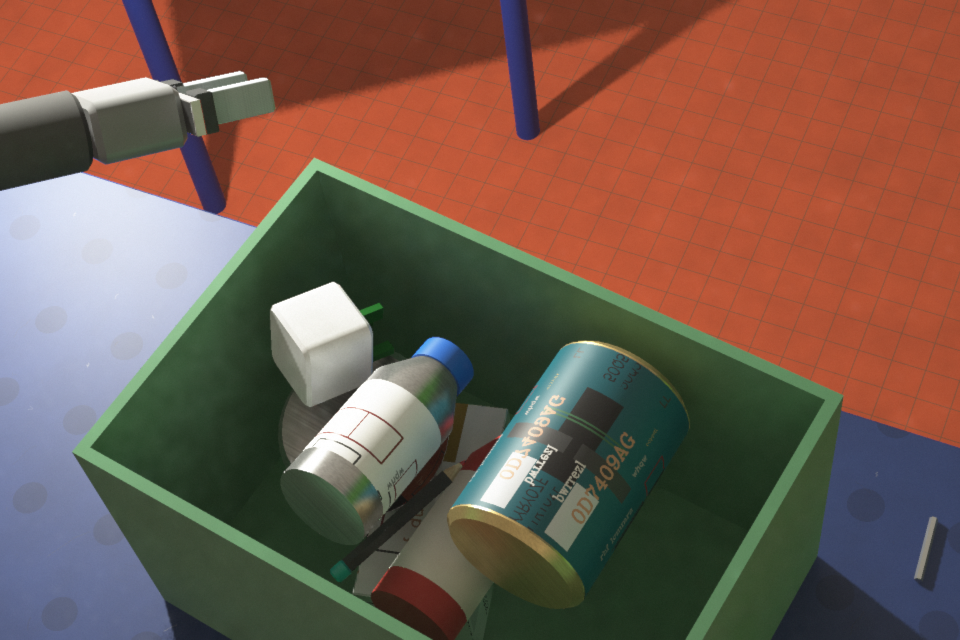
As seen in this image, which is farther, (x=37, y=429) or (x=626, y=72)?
(x=626, y=72)

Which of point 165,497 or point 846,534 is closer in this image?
point 165,497

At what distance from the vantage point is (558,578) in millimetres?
745

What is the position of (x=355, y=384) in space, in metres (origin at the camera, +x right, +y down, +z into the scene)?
(-0.063, 0.033, 0.845)

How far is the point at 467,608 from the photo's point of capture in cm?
79.7

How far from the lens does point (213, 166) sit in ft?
6.52

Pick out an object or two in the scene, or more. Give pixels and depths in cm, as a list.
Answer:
- can (569,474): 74.9 cm

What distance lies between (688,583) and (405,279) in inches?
8.84

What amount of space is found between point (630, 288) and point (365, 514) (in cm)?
109.7

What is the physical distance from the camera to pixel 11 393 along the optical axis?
1.01 meters

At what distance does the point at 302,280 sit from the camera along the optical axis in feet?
2.95

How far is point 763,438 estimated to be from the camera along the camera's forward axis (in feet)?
2.69

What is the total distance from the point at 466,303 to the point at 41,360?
0.976ft

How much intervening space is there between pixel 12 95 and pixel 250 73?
30.3 cm

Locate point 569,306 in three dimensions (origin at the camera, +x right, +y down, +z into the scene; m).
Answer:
(0.044, -0.007, 0.825)

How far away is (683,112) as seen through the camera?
1.96 m

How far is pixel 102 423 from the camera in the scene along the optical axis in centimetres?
79.0

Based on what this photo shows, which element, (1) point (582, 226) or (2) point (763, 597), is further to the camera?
(1) point (582, 226)
